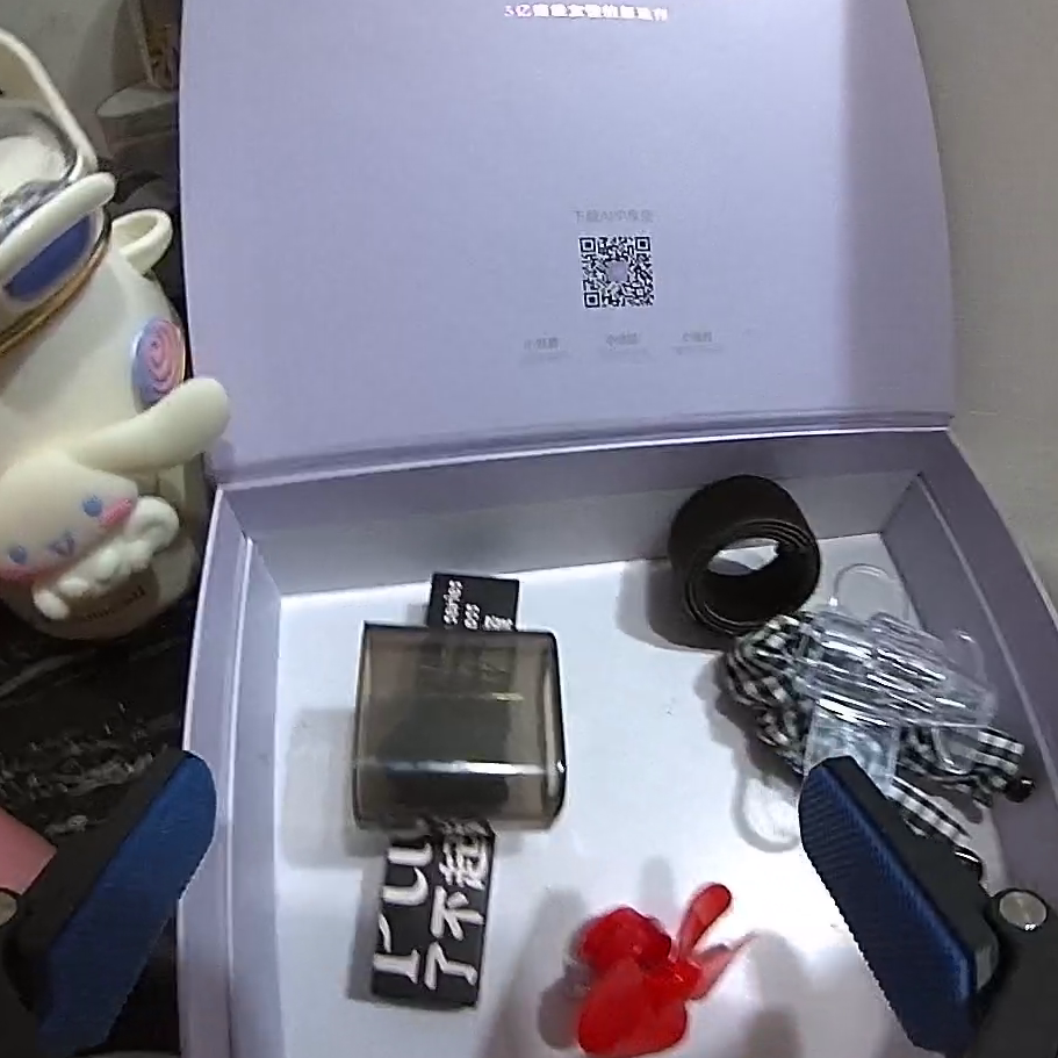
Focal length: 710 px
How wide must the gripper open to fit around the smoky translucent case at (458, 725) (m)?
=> It measures about 0.044 meters.
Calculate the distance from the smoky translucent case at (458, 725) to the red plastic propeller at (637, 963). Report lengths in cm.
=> I'd say 6.6 centimeters.
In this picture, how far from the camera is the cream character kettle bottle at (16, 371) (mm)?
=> I'd say 131 millimeters.
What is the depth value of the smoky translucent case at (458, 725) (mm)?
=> About 147 millimeters.
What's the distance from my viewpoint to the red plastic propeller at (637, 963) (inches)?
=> Roughly 5.3 inches.
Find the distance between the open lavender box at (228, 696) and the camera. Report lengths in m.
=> I'd say 0.164 meters.
